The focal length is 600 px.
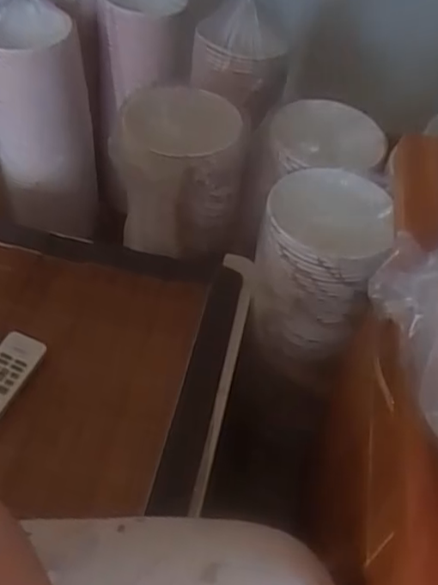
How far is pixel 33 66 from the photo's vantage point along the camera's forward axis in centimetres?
101.2

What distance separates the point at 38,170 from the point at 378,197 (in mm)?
647

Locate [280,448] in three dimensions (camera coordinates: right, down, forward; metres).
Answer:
(0.103, 0.261, 1.011)

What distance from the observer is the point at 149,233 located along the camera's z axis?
94.7 centimetres

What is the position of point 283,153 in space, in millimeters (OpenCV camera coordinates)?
(92, -198, 854)

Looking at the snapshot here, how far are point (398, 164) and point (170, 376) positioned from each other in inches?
15.26

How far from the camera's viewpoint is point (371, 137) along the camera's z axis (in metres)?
0.919

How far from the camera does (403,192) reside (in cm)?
78.4

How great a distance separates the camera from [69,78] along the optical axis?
1.150m

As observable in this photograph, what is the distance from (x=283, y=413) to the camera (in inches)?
37.94

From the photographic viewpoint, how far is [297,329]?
0.825 metres

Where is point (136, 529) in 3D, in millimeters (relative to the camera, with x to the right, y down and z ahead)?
(-63, 181, 462)

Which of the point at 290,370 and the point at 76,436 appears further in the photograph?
the point at 290,370

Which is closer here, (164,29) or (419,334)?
(419,334)

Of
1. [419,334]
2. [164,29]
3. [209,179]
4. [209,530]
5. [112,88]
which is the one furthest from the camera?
[112,88]

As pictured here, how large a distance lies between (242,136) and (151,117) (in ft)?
0.517

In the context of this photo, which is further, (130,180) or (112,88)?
(112,88)

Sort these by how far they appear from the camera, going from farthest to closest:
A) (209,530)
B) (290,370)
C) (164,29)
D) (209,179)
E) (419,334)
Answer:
(164,29)
(290,370)
(209,179)
(209,530)
(419,334)

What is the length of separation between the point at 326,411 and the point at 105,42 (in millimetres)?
797

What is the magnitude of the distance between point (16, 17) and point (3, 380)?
0.637 meters

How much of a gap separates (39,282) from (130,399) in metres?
0.227

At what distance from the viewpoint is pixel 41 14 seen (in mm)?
1020

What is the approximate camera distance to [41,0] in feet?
3.302
